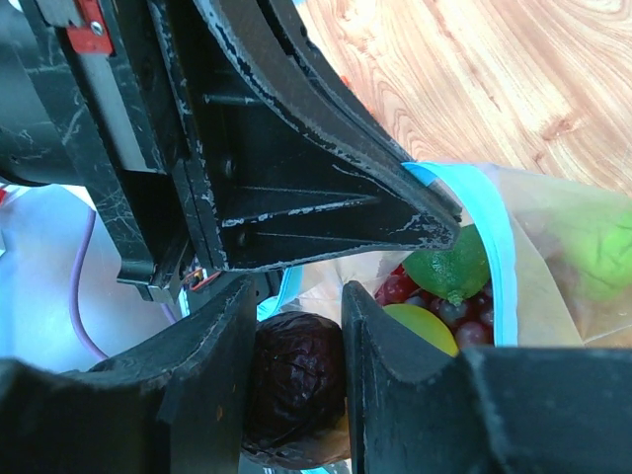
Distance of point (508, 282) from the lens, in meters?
0.136
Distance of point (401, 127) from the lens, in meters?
0.435
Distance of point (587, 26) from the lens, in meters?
0.383
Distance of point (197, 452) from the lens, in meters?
0.080
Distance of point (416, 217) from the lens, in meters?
0.136
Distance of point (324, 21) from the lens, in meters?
0.521
